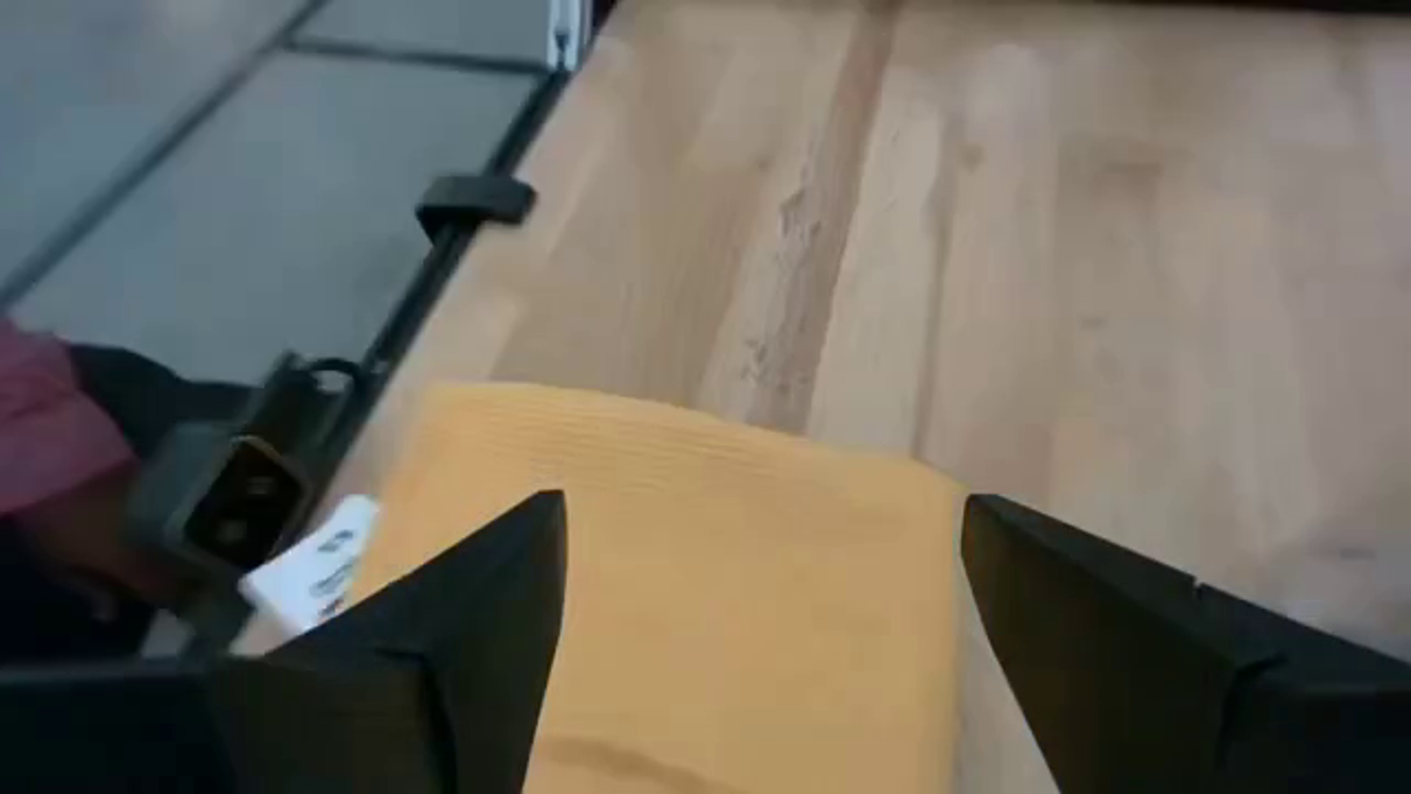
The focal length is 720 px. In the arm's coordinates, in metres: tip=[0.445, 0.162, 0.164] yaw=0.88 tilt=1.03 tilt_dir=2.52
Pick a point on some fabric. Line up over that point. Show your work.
Fabric: at (757, 660)
Spot straight below the gripper: (796, 732)
Error right in the image ≈ -0.011 m
Error up in the image ≈ 0.021 m
Image right, in the arm's axes = (cos(yaw), sin(yaw)) = (cos(0.88), sin(0.88)) = (0.637, 0.771)
Image up, in the arm's axes = (-sin(yaw), cos(yaw)) = (-0.771, 0.637)
Move = error right × image right + error up × image up = -0.011 × (0.637, 0.771) + 0.021 × (-0.771, 0.637) = (-0.023, 0.005) m
Goal = tip + move = (0.445, 0.162) + (-0.023, 0.005) = (0.422, 0.167) m
Distance to move = √((-0.023)² + 0.005²) = 0.024 m
Lined up before moving (within 0.02 m)? 0.024 ≥ 0.02, so no
